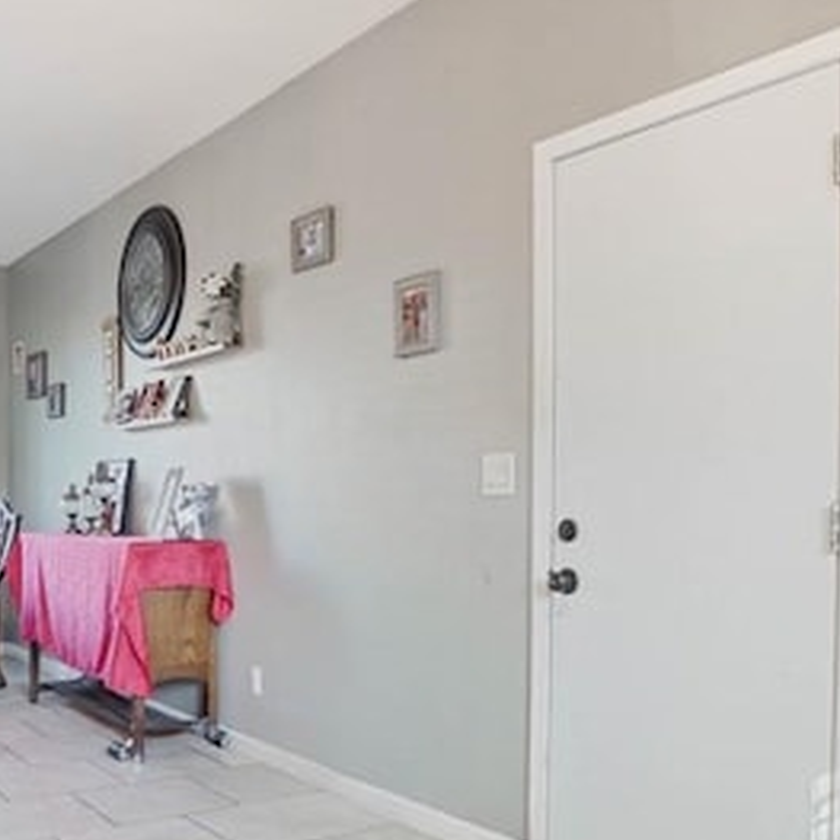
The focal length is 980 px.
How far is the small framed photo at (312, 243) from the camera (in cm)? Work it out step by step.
Opposite edges: (313, 208), (312, 270)
Real span ≈ 22.5 cm
Apparent span = √((313 − 312)² + (270 − 208)²) = 62 px
Distance from the camera = focal length × real span / apparent span = 980 × 22.5 / 62 = 355.6 cm
